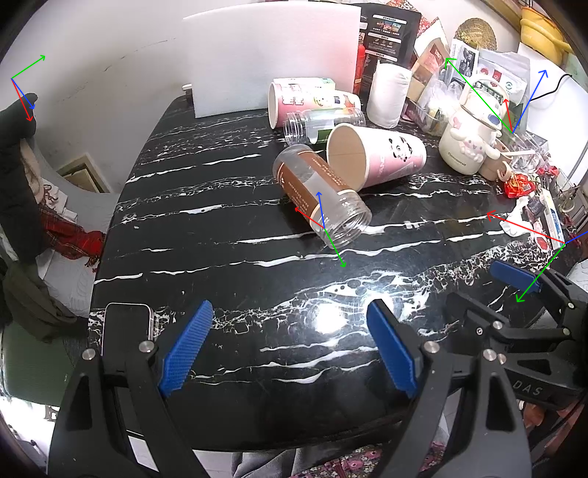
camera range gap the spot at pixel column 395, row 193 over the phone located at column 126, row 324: 116 millimeters
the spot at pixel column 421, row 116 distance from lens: 401 millimeters
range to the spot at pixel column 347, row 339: 195 millimeters
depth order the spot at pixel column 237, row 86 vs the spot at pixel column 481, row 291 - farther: the spot at pixel column 237, row 86
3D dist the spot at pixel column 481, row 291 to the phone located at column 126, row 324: 432 millimeters
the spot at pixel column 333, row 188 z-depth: 217 millimeters
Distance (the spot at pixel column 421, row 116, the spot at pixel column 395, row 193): 275 millimeters
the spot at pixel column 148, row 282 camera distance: 222 millimeters
